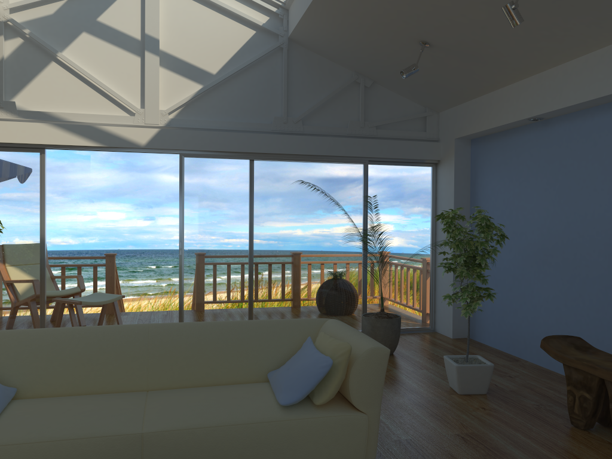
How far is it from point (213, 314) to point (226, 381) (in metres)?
2.52

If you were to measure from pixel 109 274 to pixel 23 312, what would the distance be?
2.02 m

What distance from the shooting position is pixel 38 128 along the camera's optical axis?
16.6 ft

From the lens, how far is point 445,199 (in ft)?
19.7

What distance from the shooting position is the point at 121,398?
9.08 feet

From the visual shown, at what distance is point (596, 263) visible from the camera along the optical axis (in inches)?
163

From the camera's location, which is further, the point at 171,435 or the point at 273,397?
the point at 273,397

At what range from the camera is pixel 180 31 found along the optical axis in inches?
215

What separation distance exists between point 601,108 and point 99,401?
4.04 m

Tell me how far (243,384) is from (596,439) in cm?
212

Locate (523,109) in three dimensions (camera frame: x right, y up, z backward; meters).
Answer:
(1.92, 1.06, -4.68)

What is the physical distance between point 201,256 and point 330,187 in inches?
62.5

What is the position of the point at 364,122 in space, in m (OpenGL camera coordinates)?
(0.66, 1.20, -5.91)

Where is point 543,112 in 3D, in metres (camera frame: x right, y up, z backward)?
(1.99, 0.98, -4.43)

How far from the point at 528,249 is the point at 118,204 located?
903 centimetres

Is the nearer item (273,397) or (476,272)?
(273,397)

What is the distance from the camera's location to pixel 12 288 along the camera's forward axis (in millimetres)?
5127

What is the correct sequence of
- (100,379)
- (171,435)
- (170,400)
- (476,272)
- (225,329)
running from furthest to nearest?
(476,272), (225,329), (100,379), (170,400), (171,435)

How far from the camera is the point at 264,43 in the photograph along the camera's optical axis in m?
5.67

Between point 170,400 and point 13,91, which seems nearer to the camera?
point 170,400

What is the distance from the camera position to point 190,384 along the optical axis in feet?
9.98

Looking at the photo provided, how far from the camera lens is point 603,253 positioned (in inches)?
160

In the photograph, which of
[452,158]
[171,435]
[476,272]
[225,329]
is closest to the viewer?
[171,435]
